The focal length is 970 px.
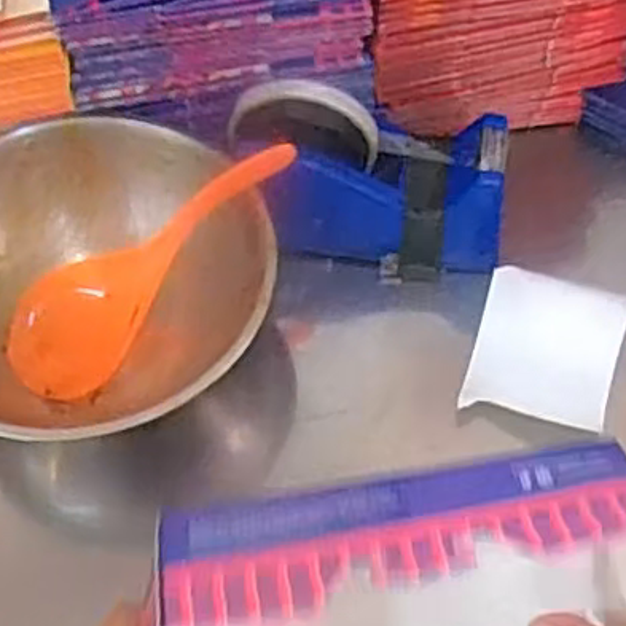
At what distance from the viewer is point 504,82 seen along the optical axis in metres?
0.60

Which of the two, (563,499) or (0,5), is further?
(0,5)

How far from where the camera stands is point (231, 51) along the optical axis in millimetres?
546

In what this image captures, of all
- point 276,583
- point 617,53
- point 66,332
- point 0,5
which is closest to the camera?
point 276,583

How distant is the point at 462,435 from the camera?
0.54 meters

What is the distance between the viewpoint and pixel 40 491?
599 mm

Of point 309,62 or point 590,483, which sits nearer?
point 590,483

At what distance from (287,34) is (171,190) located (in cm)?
11.1

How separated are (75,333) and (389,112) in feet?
0.76

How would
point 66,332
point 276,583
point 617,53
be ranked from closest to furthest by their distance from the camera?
1. point 276,583
2. point 66,332
3. point 617,53

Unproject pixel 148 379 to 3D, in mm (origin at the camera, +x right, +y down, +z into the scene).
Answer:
(-92, 38, 556)

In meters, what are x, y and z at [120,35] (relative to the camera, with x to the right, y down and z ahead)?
(-0.100, -0.145, 0.527)

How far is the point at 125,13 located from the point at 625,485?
1.140 feet

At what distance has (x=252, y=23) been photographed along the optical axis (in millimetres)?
529

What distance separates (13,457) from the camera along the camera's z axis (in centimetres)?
59.1

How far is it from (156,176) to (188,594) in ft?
1.00

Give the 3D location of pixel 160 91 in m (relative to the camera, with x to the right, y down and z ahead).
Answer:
(-0.085, -0.123, 0.559)

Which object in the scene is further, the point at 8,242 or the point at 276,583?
the point at 8,242

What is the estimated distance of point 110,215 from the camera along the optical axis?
1.881 ft

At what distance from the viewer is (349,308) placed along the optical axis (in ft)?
1.93

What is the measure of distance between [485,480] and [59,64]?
32.5 cm

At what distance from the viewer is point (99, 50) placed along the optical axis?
1.743 ft

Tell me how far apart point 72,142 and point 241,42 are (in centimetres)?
11.0
